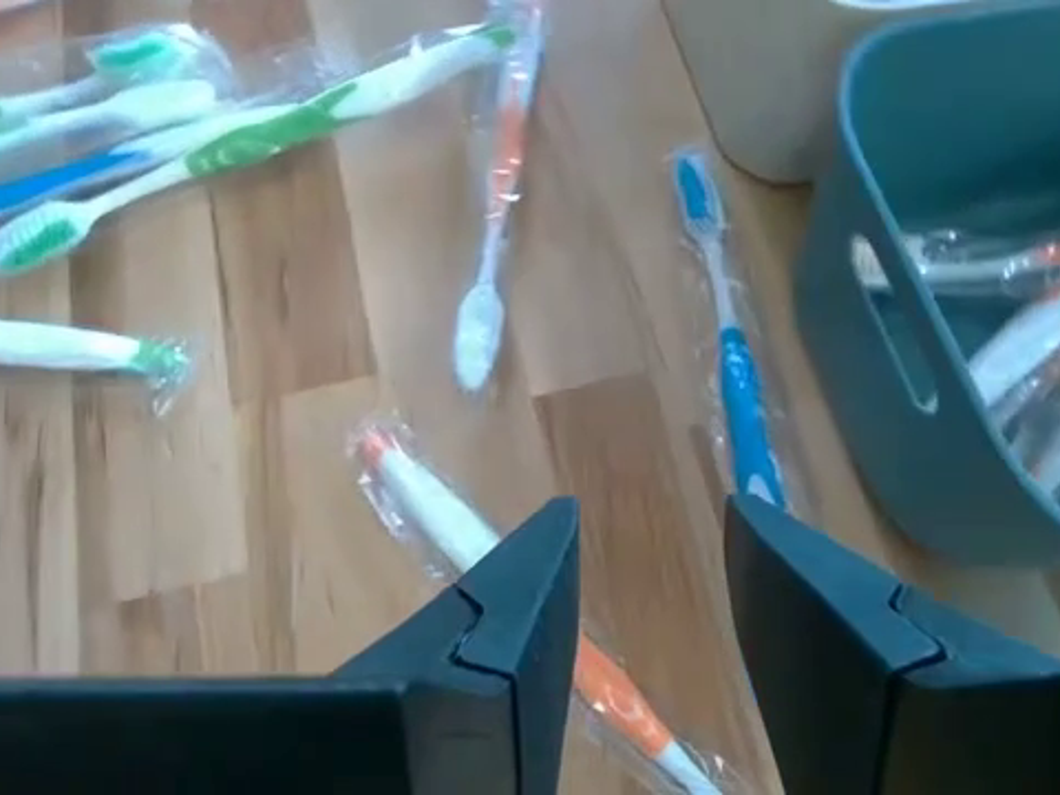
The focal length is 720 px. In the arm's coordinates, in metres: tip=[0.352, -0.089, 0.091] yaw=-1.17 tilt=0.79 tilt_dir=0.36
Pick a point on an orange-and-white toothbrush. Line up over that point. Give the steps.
Orange-and-white toothbrush: pixel (619, 698)
Where the gripper would land: (618, 615)
Offset right in the picture ≈ 0.000 m
Offset up in the picture ≈ -0.022 m
Picture right, in the arm's axes = (cos(yaw), sin(yaw)) = (cos(-1.17), sin(-1.17)) = (0.390, -0.921)
Picture up, in the arm's axes = (-sin(yaw), cos(yaw)) = (0.921, 0.390)
Move = offset right × picture right + offset up × picture up = 0.000 × (0.390, -0.921) + (-0.022) × (0.921, 0.390) = (-0.020, -0.009) m
Target = tip + move = (0.352, -0.089) + (-0.020, -0.009) = (0.332, -0.098) m
Distance to move = √((-0.020)² + (-0.009)²) = 0.022 m
Lined up before moving (within 0.02 m)? 0.022 ≥ 0.02, so no
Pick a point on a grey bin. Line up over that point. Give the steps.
Grey bin: pixel (1023, 288)
Where the gripper would land: (618, 615)
Offset right in the picture ≈ 0.126 m
Offset up in the picture ≈ 0.097 m
Picture right, in the arm's axes = (cos(yaw), sin(yaw)) = (cos(-1.17), sin(-1.17)) = (0.390, -0.921)
Picture up, in the arm's axes = (-sin(yaw), cos(yaw)) = (0.921, 0.390)
Move = offset right × picture right + offset up × picture up = 0.126 × (0.390, -0.921) + 0.097 × (0.921, 0.390) = (0.138, -0.078) m
Target = tip + move = (0.352, -0.089) + (0.138, -0.078) = (0.490, -0.167) m
Distance to move = √(0.138² + (-0.078)²) = 0.159 m
Lined up before moving (within 0.02 m)? 0.159 ≥ 0.02, so no
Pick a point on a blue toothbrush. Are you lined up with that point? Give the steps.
Blue toothbrush: pixel (732, 363)
Where the gripper would land: (618, 615)
Offset right in the picture ≈ 0.036 m
Offset up in the picture ≈ 0.076 m
Picture right, in the arm's axes = (cos(yaw), sin(yaw)) = (cos(-1.17), sin(-1.17)) = (0.390, -0.921)
Picture up, in the arm's axes = (-sin(yaw), cos(yaw)) = (0.921, 0.390)
Move = offset right × picture right + offset up × picture up = 0.036 × (0.390, -0.921) + 0.076 × (0.921, 0.390) = (0.084, -0.004) m
Target = tip + move = (0.352, -0.089) + (0.084, -0.004) = (0.436, -0.093) m
Distance to move = √(0.084² + (-0.004)²) = 0.084 m
Lined up (within 0.02 m)? 0.084 ≥ 0.02, so no
